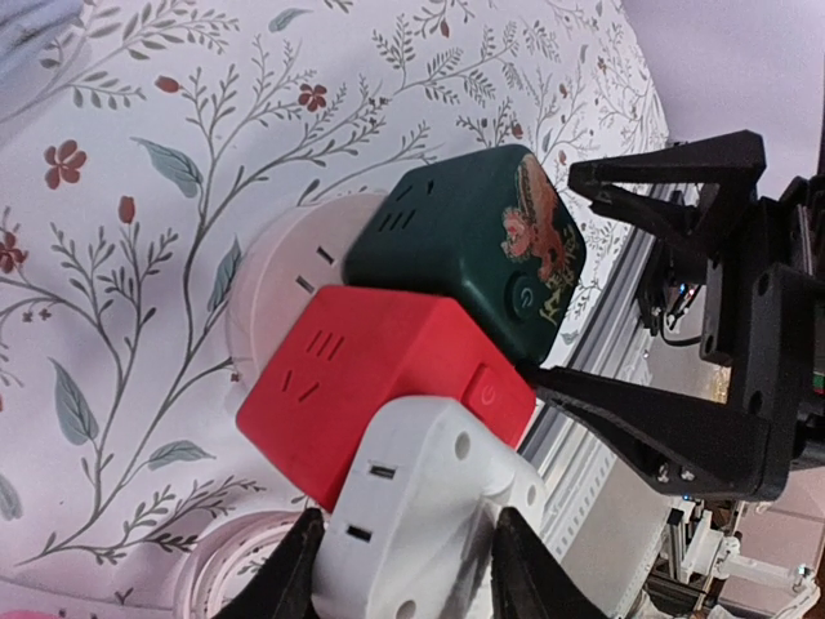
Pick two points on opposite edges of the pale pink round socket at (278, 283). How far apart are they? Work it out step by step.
Physical size ≈ 7.1 cm
Opposite edges: (228, 342), (355, 195)
Size in pixels = √((355 - 228)² + (342 - 195)²) = 194 px
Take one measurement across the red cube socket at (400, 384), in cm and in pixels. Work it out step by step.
Physical size ≈ 5.8 cm
Opposite edges: (299, 487), (468, 317)
Size in pixels = √((468 - 299)² + (487 - 317)²) = 240 px
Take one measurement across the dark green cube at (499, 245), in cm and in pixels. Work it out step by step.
Physical size ≈ 7.1 cm
Opposite edges: (389, 193), (577, 282)
Size in pixels = √((577 - 389)² + (282 - 193)²) = 208 px
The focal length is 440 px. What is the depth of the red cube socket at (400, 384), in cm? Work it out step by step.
Depth = focal length · physical size / size in pixels = 440 · 5.8 / 240 = 10.6 cm
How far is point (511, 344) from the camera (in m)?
0.124
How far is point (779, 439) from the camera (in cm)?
8.4
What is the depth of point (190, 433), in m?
0.148
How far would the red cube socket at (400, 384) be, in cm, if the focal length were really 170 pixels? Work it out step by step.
Depth = focal length · physical size / size in pixels = 170 · 5.8 / 240 = 4.1 cm
